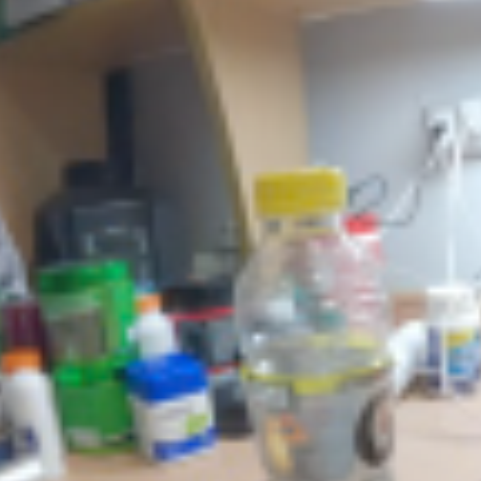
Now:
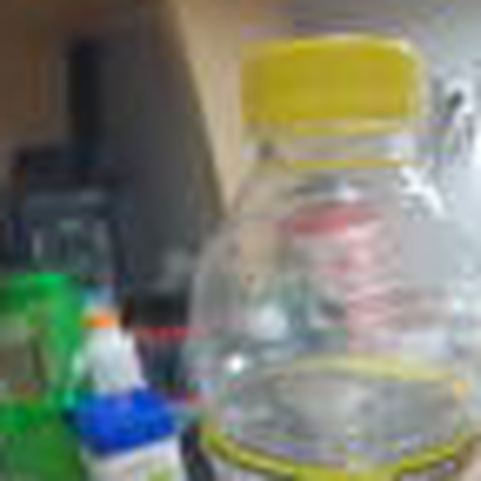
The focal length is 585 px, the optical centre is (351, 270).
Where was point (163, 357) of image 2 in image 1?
[194, 334]
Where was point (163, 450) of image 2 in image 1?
[198, 400]
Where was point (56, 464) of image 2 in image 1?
[109, 413]
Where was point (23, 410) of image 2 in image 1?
[85, 369]
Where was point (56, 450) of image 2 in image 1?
[110, 402]
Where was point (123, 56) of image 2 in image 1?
[152, 83]
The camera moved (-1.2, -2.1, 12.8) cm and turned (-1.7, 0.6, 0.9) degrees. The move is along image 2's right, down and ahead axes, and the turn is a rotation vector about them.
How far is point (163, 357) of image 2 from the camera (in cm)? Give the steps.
In image 1: (194, 334)
Lens distortion: too large to triangulate
Depth by eye ≈ 49.0 cm
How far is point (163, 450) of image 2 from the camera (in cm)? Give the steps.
In image 1: (198, 400)
Lens distortion: too large to triangulate
Depth by eye ≈ 36.8 cm
